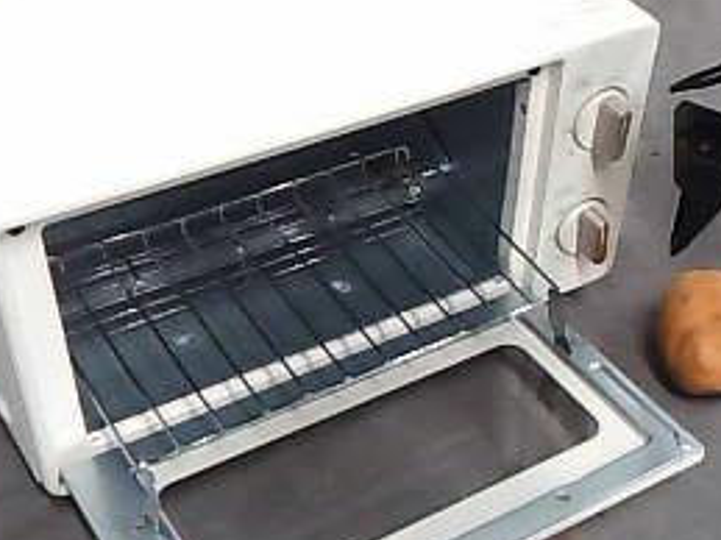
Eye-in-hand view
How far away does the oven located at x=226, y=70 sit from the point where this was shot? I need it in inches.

Roughly 23.9 inches

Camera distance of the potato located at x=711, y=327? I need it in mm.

Roughly 705 millimetres

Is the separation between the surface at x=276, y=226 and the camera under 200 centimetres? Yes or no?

Yes

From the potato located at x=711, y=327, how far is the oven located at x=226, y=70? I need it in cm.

Roughly 30.5 centimetres

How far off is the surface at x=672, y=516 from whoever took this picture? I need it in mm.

Roughly 670 millimetres

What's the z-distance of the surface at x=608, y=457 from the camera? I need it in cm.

Roughly 64.9 centimetres

